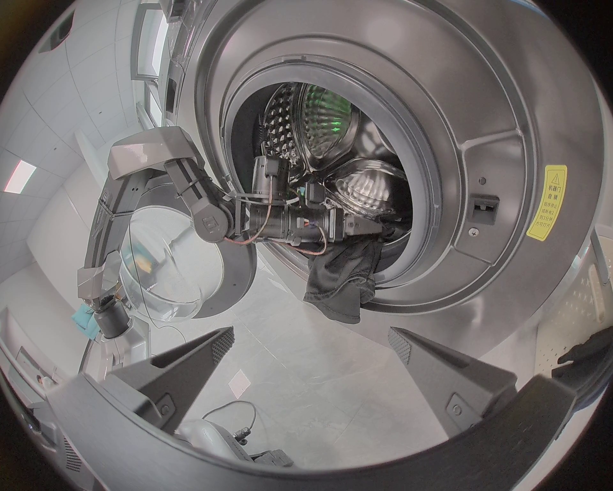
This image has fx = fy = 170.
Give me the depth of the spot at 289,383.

42.8 cm

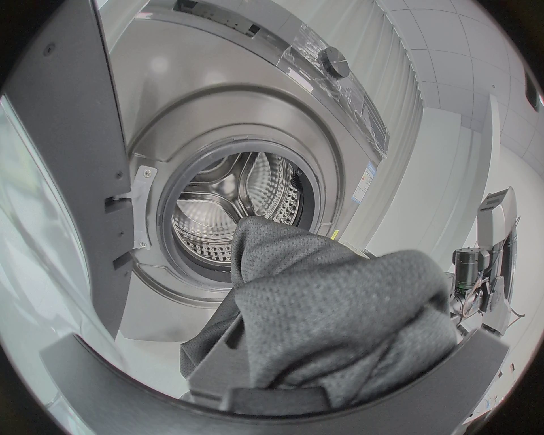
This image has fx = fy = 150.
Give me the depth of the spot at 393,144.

124.4 cm

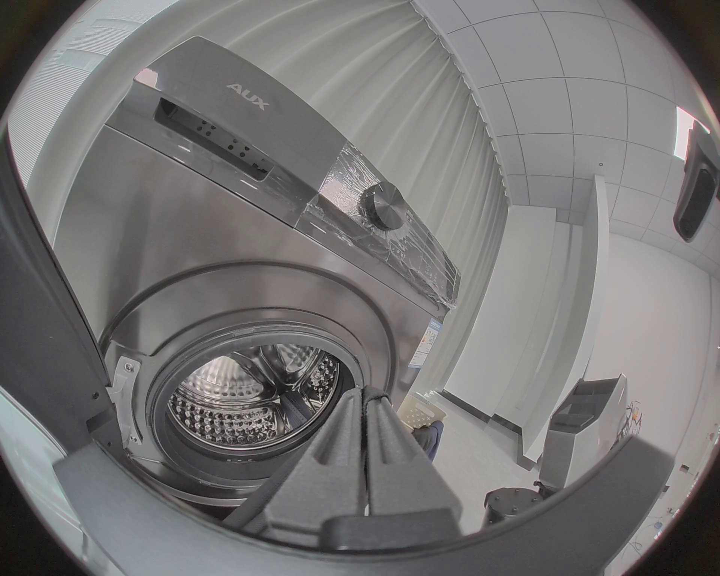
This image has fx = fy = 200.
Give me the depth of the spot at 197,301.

14.2 cm

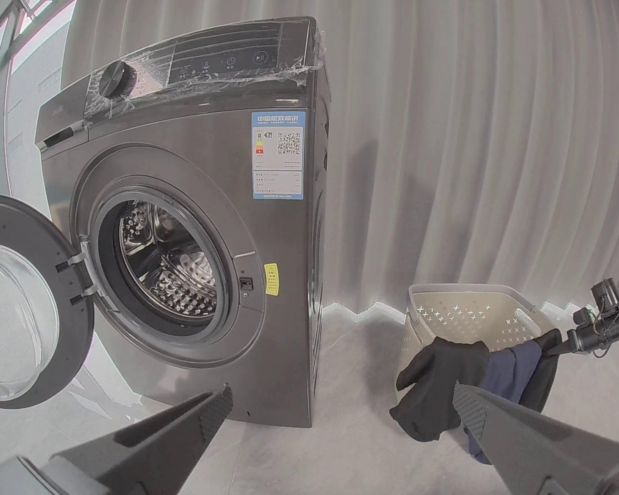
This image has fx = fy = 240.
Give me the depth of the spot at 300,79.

24.1 cm

